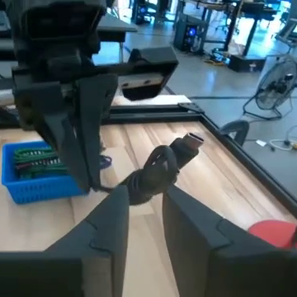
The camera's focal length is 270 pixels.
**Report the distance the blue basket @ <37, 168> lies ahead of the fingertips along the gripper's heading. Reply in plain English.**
In the pointing direction, the distance still to close between the jaws and the blue basket @ <37, 168> is 32.5cm.

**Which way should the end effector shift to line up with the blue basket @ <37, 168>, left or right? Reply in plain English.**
Measured against the claw, the blue basket @ <37, 168> lies left.

